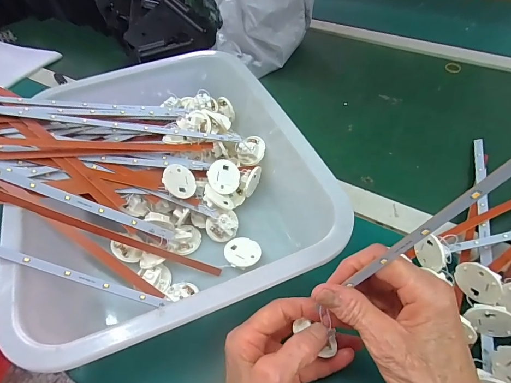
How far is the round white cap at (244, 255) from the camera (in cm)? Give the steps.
Endpoints: (223, 252), (261, 252)
True span: about 4.1 cm
Span in the image = 261 - 223 = 38 px
Focal length: about 330 px
Depth = focal length * true span / span in the image = 330 * 4.1 / 38 = 35.6 cm
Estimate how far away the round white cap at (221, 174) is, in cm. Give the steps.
Endpoints: (223, 159), (223, 194)
True span: about 4.0 cm
Span in the image = 194 - 159 = 35 px
Depth = focal length * true span / span in the image = 330 * 4.0 / 35 = 37.7 cm
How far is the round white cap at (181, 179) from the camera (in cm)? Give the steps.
Endpoints: (179, 164), (179, 198)
True span: about 3.6 cm
Span in the image = 198 - 164 = 34 px
Depth = focal length * true span / span in the image = 330 * 3.6 / 34 = 34.9 cm
